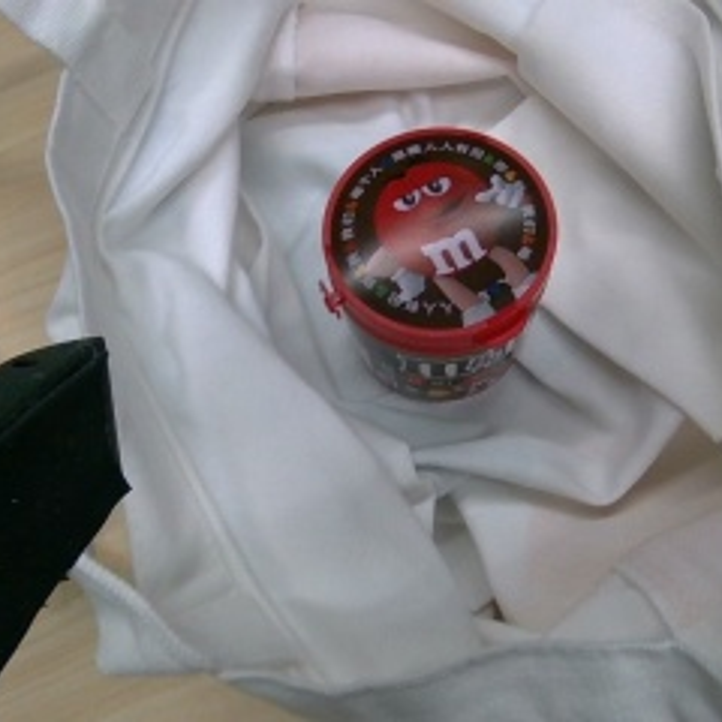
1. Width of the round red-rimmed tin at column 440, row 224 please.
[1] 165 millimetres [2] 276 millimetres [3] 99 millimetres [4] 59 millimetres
4
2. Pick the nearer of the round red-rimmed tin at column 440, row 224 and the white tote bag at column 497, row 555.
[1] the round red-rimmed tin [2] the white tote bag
1
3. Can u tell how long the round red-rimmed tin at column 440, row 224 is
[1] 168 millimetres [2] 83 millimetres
2
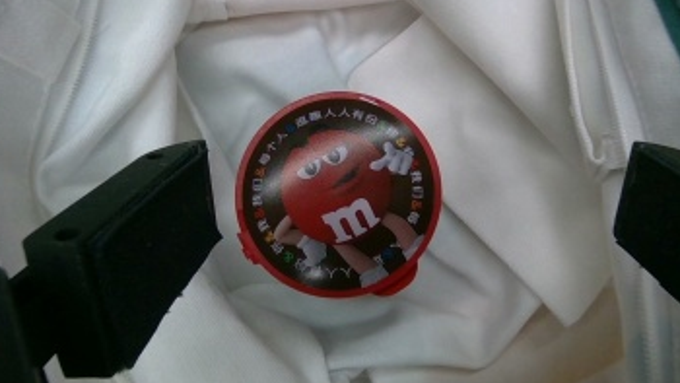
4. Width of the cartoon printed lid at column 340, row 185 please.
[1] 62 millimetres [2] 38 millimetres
1
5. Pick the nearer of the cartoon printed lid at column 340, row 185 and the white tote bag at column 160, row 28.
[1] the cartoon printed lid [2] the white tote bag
1
